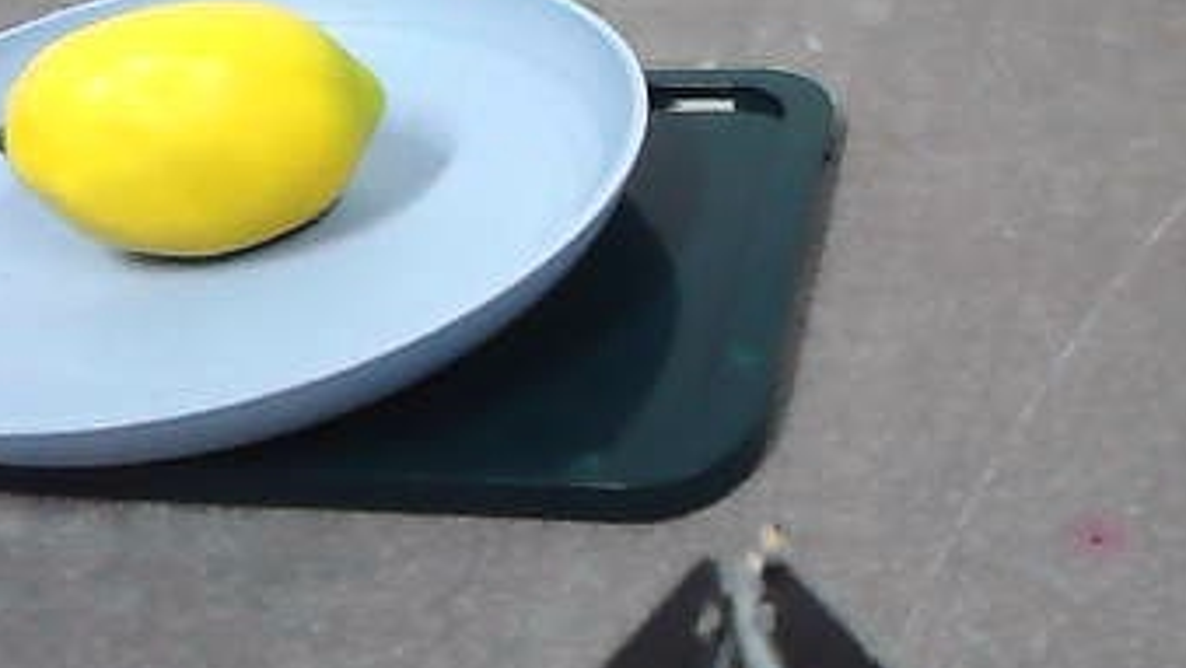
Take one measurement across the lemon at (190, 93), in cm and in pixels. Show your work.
Physical size ≈ 5.5 cm
Edge pixels: (190, 1), (190, 253)
Size in pixels = 253 - 1 = 252 px
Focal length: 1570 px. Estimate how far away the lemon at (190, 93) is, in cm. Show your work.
Distance = focal length * physical size / size in pixels = 1570 * 5.5 / 252 = 34.3 cm
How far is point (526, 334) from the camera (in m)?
0.335
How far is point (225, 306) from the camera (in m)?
0.348
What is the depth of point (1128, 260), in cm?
34.6
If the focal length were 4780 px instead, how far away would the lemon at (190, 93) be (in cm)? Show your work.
Distance = focal length * physical size / size in pixels = 4780 * 5.5 / 252 = 104.3 cm
